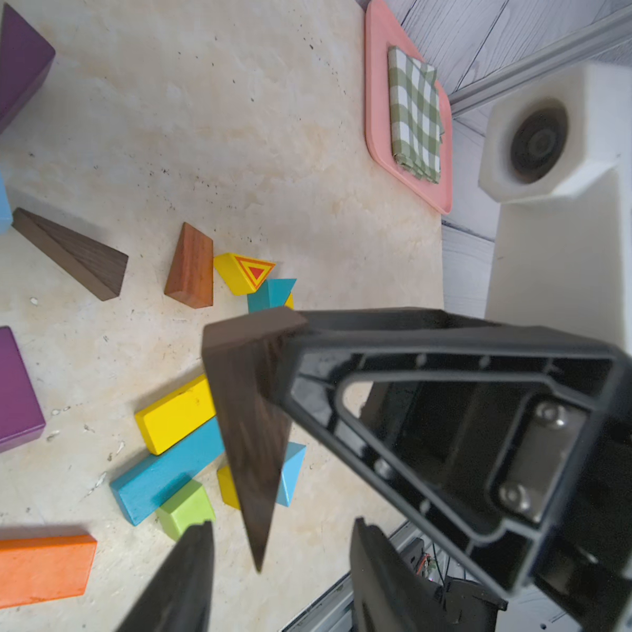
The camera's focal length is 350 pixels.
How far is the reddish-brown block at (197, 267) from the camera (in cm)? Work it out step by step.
Actual size ≈ 3.2 cm
Edges: (173, 260), (212, 271)
Size in pixels = √((212 - 173)² + (271 - 260)²) = 41 px
Distance = focal length · actual size / size in pixels = 350 · 3.2 / 41 = 27.3 cm
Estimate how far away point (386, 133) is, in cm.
53.1
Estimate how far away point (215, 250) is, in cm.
30.8
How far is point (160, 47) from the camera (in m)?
0.275
